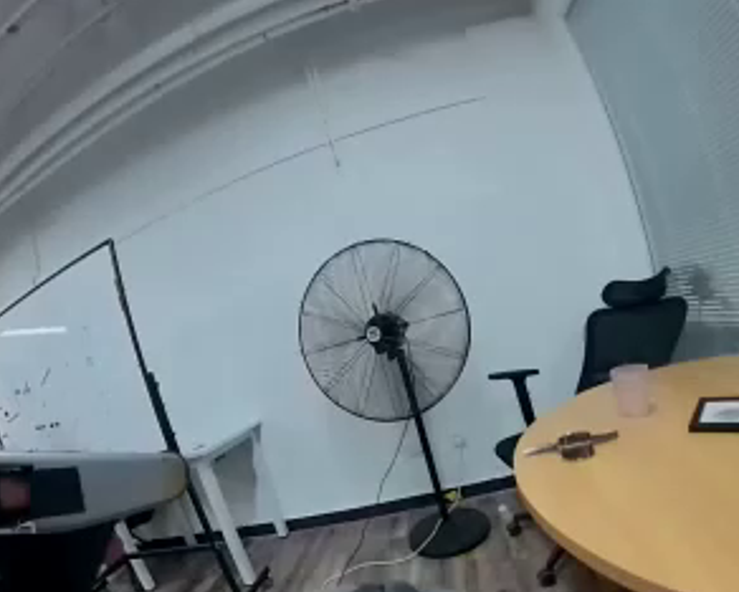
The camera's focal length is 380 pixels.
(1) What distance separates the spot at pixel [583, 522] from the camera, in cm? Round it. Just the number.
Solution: 37
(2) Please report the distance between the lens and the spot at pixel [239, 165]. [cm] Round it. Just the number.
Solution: 220
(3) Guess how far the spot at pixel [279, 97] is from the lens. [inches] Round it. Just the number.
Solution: 86
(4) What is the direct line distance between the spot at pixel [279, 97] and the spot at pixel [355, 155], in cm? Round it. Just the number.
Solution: 61
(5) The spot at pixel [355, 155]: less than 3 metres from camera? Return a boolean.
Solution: True
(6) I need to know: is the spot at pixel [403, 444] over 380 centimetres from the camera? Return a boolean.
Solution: False
